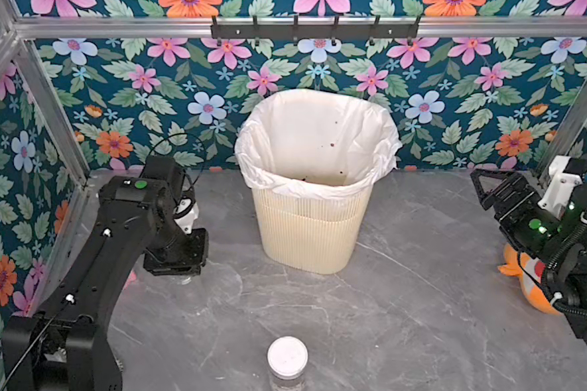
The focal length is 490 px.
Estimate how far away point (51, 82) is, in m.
1.057
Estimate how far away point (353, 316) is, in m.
0.979
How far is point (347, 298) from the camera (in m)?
1.001
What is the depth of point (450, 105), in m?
1.122
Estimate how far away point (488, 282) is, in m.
1.027
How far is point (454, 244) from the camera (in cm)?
109.6
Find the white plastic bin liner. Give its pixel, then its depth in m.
(306, 142), 0.987 m
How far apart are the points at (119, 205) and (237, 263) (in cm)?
48.4
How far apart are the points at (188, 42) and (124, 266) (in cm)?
60.0
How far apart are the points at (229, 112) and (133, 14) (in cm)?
28.9
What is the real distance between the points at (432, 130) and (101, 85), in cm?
76.5
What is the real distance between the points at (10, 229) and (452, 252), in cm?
92.9
